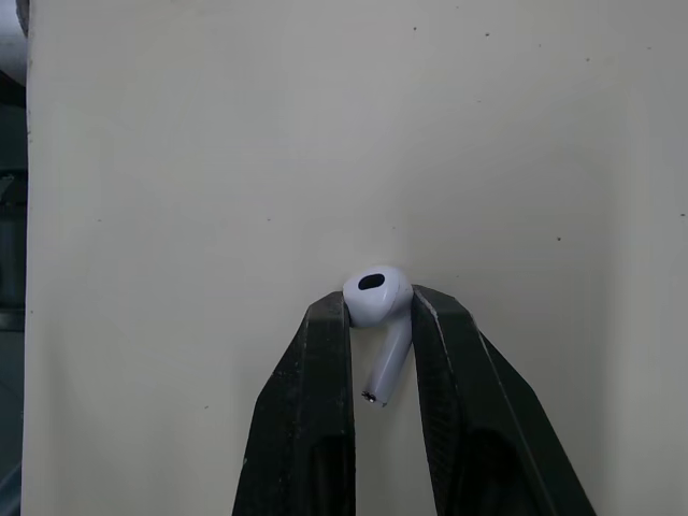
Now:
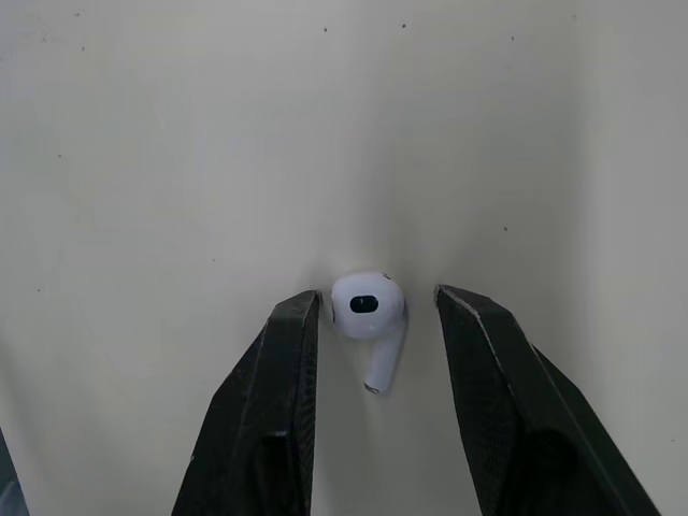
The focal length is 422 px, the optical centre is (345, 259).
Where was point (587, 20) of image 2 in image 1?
out of view
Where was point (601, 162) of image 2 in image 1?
out of view
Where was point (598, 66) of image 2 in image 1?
out of view
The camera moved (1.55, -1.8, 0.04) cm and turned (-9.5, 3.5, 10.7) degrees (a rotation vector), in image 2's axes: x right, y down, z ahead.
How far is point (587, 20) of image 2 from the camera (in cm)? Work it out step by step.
In image 1: out of view, so can't triangulate
Estimated depth ≈ 9.2 cm
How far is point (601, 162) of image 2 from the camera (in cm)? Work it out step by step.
In image 1: out of view, so can't triangulate
Estimated depth ≈ 9.9 cm
